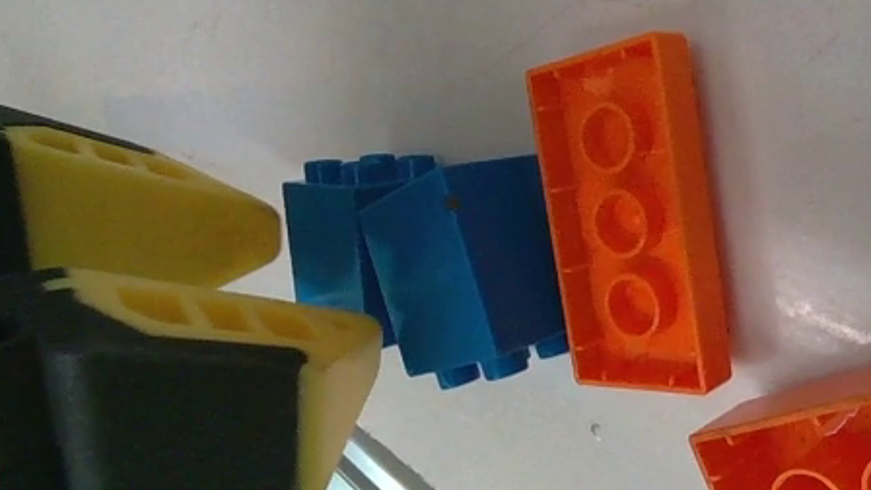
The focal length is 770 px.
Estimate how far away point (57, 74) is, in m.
0.38
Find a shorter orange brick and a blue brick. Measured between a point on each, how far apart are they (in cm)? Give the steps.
Shorter orange brick: at (842, 475), depth ≈ 11.3 cm
Blue brick: at (457, 242), depth ≈ 14.7 cm
Offset in the image plane ≈ 7.1 cm
Depth offset = 14.7 − 11.3 = 3.4 cm
Distance = √(offset in the image plane² + depth offset²) = √(7.1² + 3.4²) = 7.9 cm
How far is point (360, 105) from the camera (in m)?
0.21
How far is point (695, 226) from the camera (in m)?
0.13
